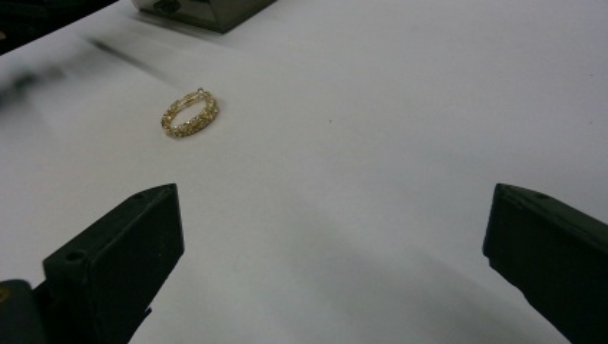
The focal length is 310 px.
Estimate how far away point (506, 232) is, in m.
0.081
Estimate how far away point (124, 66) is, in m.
0.338
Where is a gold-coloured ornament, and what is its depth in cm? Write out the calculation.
Location: (179, 131)
Opposite edges: (164, 127), (215, 101)
Apparent size = sqrt((215 - 164)^2 + (127 - 101)^2) = 57 px
Physical size ≈ 4.3 cm
Distance = focal length * physical size / apparent size = 310 * 4.3 / 57 = 23.4 cm
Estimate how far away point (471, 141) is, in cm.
16.2
